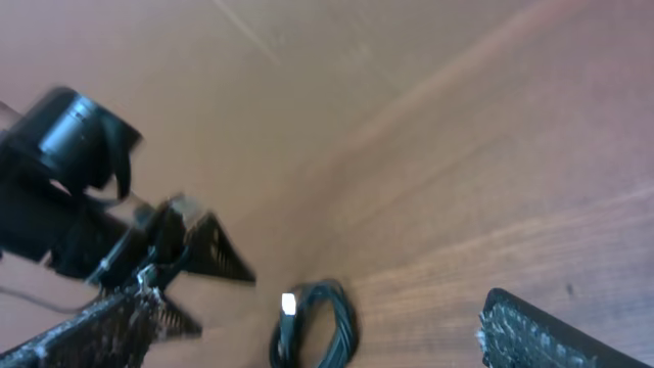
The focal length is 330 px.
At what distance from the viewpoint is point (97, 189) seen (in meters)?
0.262

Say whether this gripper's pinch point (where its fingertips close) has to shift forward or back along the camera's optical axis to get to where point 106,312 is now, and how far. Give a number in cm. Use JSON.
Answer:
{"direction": "back", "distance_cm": 2.1}

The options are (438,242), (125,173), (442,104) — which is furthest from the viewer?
(442,104)

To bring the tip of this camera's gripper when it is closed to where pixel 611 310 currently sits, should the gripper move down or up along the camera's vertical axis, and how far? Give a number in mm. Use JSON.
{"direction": "down", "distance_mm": 37}

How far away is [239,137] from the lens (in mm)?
761

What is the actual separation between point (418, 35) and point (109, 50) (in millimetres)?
615

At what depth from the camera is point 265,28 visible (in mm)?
582

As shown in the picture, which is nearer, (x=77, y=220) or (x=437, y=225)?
(x=77, y=220)

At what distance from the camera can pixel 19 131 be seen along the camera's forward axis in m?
0.237

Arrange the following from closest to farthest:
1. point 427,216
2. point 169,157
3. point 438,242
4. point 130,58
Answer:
1. point 438,242
2. point 427,216
3. point 130,58
4. point 169,157

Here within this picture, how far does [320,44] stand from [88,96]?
589 millimetres

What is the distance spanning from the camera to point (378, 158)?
1.662 ft

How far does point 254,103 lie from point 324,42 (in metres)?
0.201

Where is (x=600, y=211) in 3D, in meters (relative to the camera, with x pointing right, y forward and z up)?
(0.187, 0.222, -0.020)

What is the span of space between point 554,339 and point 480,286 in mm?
203

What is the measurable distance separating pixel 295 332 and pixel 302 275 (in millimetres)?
90

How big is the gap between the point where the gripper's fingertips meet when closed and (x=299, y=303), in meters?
0.334

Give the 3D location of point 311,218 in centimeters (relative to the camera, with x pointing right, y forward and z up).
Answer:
(-2.2, 54.8, -5.9)

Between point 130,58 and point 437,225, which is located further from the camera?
point 130,58

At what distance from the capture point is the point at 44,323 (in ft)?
2.617

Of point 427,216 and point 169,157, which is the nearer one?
point 427,216

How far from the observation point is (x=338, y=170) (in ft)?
1.935

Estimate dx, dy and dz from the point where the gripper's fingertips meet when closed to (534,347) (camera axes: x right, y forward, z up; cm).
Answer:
(4.7, -2.1, -0.2)

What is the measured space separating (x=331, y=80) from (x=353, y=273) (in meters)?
0.384

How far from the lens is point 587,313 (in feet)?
0.631

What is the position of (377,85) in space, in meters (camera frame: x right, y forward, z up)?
(0.098, 0.609, 0.178)

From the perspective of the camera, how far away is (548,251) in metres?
0.231
